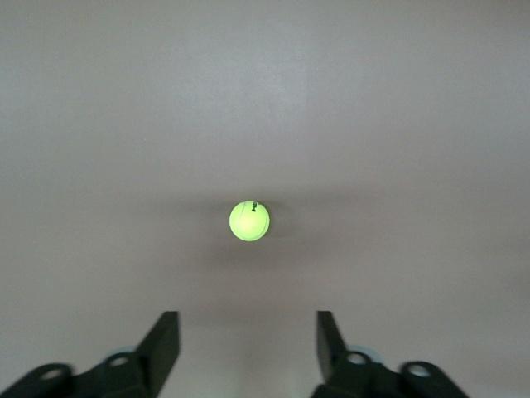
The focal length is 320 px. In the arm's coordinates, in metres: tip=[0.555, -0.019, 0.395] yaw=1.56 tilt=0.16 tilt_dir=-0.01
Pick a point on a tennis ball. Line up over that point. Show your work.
Tennis ball: pixel (249, 215)
Where the gripper would land: (261, 181)
Gap right in the picture ≈ -0.018 m
Gap up in the picture ≈ -0.040 m
Picture right, in the arm's axes = (cos(yaw), sin(yaw)) = (cos(1.56), sin(1.56)) = (0.011, 1.000)
Picture up, in the arm's axes = (-sin(yaw), cos(yaw)) = (-1.000, 0.011)
Move = gap right × picture right + gap up × picture up = -0.018 × (0.011, 1.000) + (-0.040) × (-1.000, 0.011) = (0.040, -0.018) m
Goal = tip + move = (0.555, -0.019) + (0.040, -0.018) = (0.595, -0.037) m
Length of the move = √(0.040² + (-0.018)²) = 0.044 m
Lined up before the move (within 0.02 m)? 0.044 ≥ 0.02, so no
